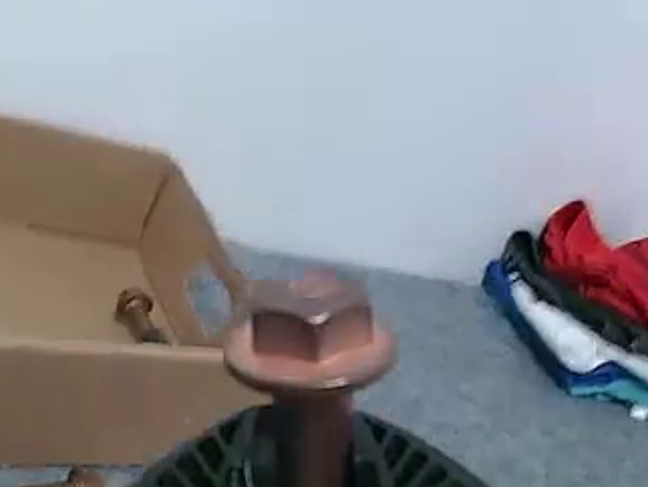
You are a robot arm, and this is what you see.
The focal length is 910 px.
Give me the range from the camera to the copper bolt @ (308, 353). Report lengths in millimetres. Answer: The depth is 109 millimetres.
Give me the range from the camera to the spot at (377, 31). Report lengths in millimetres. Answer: The depth is 597 millimetres.
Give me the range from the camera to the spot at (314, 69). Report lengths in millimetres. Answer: The depth is 594 millimetres.
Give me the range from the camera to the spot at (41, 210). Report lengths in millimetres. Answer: The depth is 518 millimetres.
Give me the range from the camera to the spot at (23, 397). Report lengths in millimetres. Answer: The depth is 351 millimetres.
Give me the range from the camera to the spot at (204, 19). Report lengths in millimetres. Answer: The depth is 542 millimetres.
